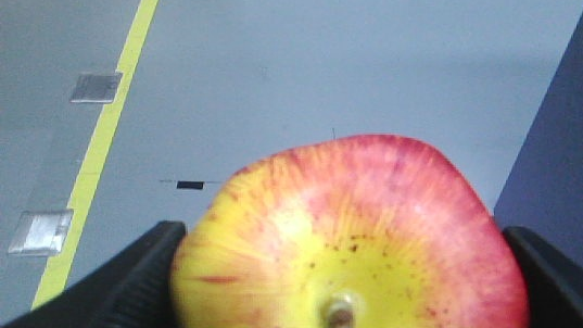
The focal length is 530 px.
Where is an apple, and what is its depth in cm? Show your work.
Location: (345, 275)
Endpoints: (172, 270), (519, 270)
Size in pixels = 519 - 172 = 347 px
Real size ≈ 6.7 cm
Distance = focal length · real size / size in pixels = 530 · 6.7 / 347 = 10.2 cm
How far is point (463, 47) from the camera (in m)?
1.602
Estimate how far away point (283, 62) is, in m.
1.567
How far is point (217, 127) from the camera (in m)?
1.415
